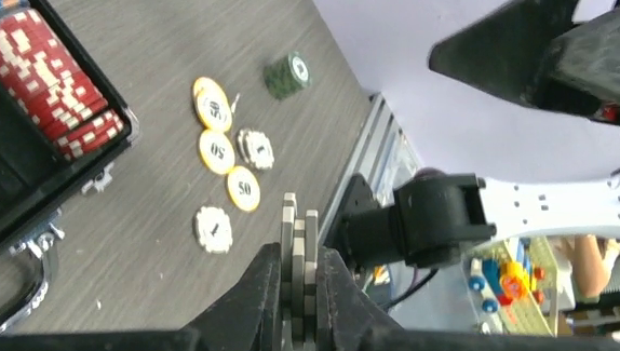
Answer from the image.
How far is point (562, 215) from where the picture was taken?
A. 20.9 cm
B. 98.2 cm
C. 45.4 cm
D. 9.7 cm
C.
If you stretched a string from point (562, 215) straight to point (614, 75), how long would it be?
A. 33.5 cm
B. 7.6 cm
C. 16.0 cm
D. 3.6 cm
A.
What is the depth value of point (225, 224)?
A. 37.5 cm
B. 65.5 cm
A.
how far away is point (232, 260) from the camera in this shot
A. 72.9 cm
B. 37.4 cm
B.
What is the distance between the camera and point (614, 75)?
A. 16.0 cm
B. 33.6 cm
A.
